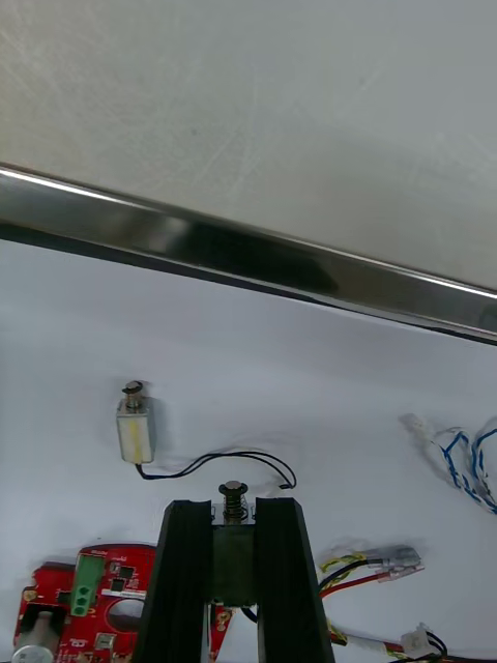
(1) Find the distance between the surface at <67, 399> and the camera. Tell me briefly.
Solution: Depth: 13.9 cm.
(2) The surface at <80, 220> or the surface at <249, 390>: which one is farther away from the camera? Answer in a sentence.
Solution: The farther one is the surface at <249, 390>.
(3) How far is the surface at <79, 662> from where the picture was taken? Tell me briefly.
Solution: Roughly 17.9 cm from the viewpoint.
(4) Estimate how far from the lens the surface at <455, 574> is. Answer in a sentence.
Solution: The camera is 19.2 cm from the surface at <455, 574>.
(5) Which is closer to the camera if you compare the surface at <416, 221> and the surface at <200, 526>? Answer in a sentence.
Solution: The closer one is the surface at <200, 526>.
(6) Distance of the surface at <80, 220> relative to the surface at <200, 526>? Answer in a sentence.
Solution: The distance is about 7.5 cm.
